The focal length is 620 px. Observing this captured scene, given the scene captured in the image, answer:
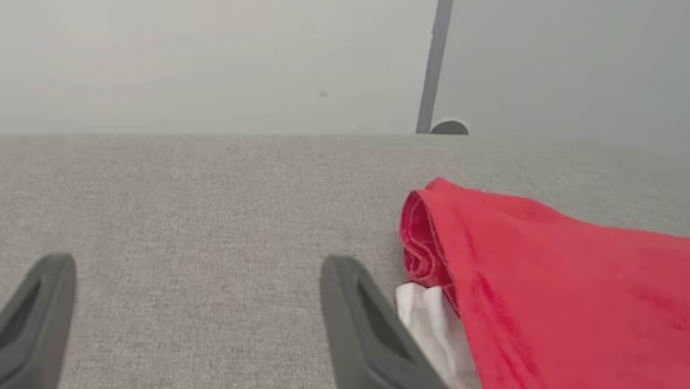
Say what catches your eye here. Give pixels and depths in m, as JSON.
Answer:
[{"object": "garment", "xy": [647, 344], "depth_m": 0.257}]

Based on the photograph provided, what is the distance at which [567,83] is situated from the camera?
80.3 cm

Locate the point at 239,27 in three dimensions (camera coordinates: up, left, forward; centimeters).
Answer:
(16.9, 10.6, 62.1)

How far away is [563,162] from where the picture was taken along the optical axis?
47.4cm

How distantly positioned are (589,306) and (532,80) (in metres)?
0.564

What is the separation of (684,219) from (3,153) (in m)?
0.431

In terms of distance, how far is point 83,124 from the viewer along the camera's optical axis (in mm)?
651

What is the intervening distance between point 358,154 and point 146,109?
0.314 metres

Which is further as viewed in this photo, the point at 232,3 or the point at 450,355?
the point at 232,3

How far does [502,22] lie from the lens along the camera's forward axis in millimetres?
745

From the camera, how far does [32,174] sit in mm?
364

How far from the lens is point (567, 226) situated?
13.25 inches

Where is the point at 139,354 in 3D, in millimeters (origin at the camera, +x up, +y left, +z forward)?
(-69, 87, 258)

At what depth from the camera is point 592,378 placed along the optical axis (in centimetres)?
23.5

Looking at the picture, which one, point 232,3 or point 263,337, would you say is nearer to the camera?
point 263,337

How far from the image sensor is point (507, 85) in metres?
0.792

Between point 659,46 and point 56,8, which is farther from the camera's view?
point 659,46

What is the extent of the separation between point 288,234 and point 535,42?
52.3 cm
